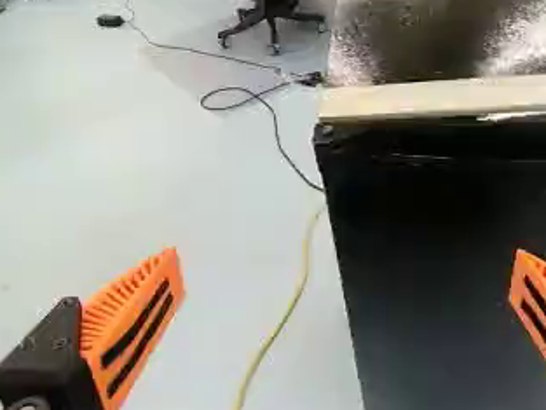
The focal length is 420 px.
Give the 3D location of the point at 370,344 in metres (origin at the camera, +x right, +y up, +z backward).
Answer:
(0.136, -0.194, -0.578)

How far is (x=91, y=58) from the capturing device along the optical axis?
9.128 ft

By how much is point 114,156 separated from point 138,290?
73.75 inches

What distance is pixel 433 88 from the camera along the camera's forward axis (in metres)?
0.364

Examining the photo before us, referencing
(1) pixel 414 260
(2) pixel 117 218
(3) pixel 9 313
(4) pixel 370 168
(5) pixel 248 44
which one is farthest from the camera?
(5) pixel 248 44

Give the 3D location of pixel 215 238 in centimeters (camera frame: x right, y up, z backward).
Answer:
(-17.9, -10.6, -142.1)

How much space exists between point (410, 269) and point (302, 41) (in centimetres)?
227.8

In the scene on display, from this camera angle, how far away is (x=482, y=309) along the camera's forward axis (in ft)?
1.554

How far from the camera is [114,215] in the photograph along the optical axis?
162.0cm

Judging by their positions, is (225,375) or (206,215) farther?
(206,215)

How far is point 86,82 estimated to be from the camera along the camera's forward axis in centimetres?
251.7

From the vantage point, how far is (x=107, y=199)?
5.566ft

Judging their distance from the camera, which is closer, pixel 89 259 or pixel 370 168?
pixel 370 168

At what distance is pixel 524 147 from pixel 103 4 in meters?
4.017

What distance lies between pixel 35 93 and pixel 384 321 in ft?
8.559

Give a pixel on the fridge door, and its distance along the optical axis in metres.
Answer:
[470,313], 0.482 metres

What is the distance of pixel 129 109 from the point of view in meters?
2.192

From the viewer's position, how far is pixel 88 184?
1.798 meters
